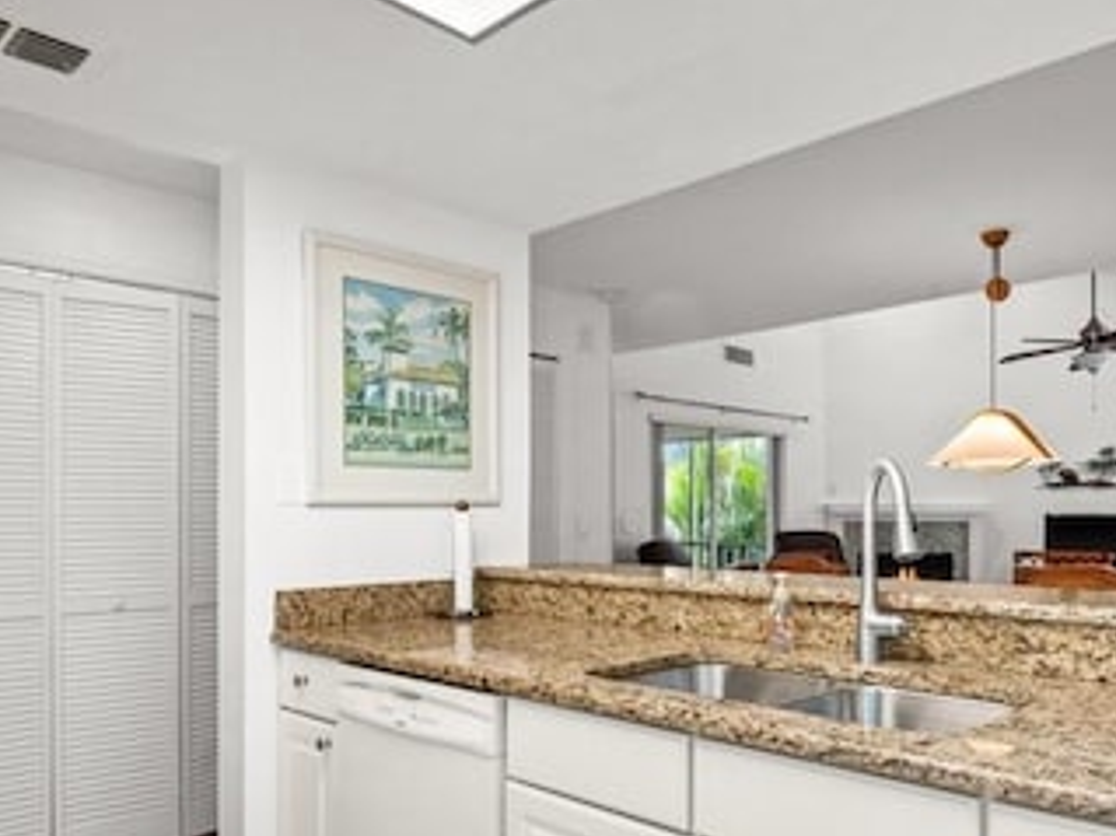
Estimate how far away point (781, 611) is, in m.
1.99
